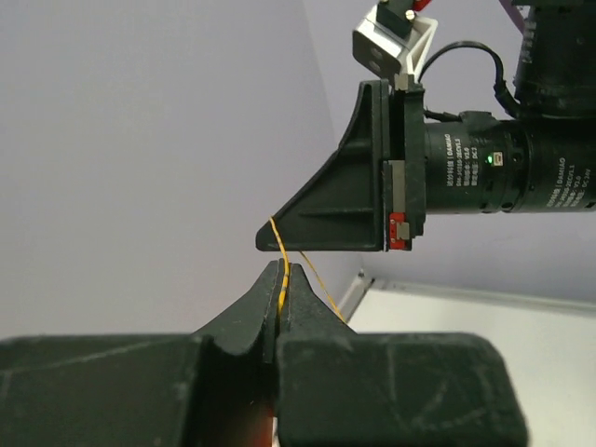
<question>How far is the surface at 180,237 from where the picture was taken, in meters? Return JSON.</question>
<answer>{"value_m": 0.380}</answer>
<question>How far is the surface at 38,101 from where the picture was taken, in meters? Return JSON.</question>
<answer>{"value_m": 0.272}</answer>
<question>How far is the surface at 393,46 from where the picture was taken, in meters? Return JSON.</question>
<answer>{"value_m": 0.228}</answer>
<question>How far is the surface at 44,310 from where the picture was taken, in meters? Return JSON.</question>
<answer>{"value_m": 0.279}</answer>
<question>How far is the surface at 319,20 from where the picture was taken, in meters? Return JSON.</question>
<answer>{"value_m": 0.556}</answer>
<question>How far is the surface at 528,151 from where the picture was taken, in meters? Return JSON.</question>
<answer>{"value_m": 0.192}</answer>
